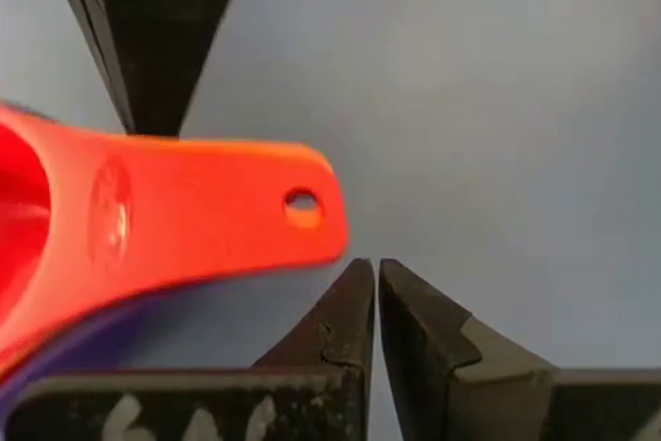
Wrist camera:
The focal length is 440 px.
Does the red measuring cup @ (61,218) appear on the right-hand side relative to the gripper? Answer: No.
